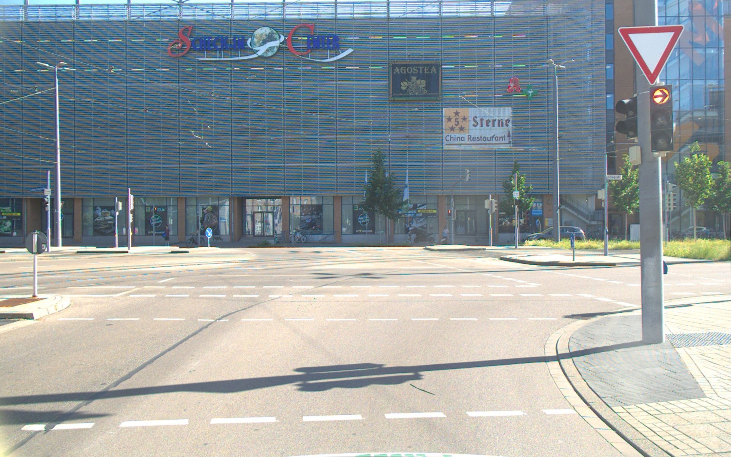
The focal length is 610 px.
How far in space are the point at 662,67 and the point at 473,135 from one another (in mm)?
55122

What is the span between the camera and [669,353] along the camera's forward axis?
23.9ft

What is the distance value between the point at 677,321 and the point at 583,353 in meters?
3.09

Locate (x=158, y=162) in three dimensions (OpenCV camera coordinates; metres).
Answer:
(-21.88, -6.08, 63.24)

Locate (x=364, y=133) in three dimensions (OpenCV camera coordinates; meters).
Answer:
(-0.69, -8.84, 62.50)

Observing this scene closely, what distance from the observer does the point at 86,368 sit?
21.3ft

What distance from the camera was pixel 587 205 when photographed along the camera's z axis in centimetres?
6577

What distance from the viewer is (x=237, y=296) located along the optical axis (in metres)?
12.8

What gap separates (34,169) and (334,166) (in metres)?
30.9

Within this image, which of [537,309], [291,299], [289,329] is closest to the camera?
[289,329]

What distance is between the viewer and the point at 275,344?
7.92 metres

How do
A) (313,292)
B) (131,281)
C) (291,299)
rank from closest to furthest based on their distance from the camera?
(291,299), (313,292), (131,281)

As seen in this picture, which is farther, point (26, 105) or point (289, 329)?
point (26, 105)

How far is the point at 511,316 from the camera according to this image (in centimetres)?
1057

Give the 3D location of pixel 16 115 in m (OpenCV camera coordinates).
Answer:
(-36.43, -10.64, 63.02)

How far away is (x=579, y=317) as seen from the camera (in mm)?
10655

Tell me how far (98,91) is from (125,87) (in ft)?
15.2

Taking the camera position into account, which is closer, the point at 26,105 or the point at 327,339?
the point at 327,339

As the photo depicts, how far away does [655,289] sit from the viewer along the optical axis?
1471 cm

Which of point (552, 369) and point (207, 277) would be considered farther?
point (207, 277)

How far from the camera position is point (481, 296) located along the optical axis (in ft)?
43.3

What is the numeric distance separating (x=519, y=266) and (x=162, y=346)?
16214mm

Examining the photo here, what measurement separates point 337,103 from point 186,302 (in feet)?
173
